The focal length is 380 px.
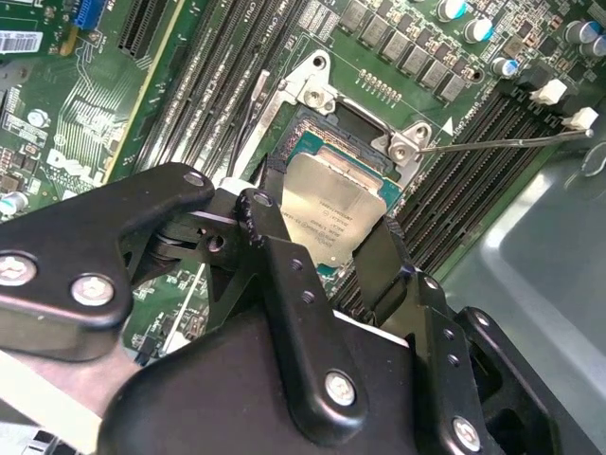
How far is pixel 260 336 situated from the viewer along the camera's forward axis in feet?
0.24

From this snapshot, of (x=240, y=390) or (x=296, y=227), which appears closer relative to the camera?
(x=240, y=390)

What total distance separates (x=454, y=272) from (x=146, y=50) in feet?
0.61

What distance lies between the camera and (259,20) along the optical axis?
0.15 metres

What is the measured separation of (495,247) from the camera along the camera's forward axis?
7.61 inches

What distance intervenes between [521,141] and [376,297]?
109 mm

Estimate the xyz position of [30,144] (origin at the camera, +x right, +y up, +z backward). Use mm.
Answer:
(-124, 37, -170)

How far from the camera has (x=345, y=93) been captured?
0.17 m

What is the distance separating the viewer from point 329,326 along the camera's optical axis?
0.246 feet

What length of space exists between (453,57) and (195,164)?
124 millimetres

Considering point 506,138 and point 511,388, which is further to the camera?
point 506,138

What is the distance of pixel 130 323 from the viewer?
0.711 feet

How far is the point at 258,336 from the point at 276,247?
0.02 metres

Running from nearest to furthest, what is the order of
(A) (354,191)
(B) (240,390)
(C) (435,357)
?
(B) (240,390) → (C) (435,357) → (A) (354,191)

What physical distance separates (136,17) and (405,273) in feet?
0.46

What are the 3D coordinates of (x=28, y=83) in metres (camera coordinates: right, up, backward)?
(-0.117, 0.060, -0.159)

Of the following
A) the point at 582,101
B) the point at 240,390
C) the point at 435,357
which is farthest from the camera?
the point at 582,101

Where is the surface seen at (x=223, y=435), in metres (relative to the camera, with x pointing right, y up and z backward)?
(-0.011, -0.031, -0.054)

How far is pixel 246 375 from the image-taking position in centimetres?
6.5

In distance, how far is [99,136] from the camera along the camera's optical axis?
17.0cm

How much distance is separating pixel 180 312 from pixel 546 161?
21.0 cm

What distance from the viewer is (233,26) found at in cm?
15.2

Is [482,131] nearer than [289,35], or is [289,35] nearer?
[289,35]
